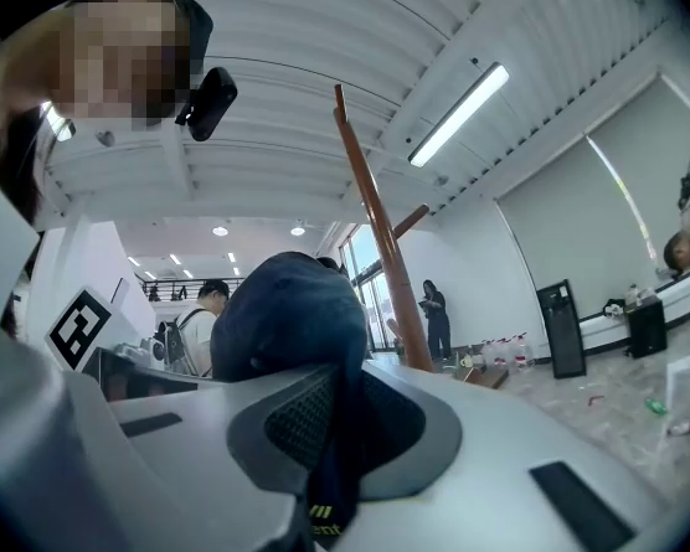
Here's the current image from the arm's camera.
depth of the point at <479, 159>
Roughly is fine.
Estimated at 205 centimeters.
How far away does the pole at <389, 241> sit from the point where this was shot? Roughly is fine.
About 28 centimeters from the camera.
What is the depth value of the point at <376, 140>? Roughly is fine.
Around 173 centimeters.
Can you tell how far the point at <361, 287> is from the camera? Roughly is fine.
About 682 centimeters.
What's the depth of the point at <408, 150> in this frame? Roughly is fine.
Close to 187 centimeters.
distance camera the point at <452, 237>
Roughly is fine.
Its depth is about 321 centimeters.
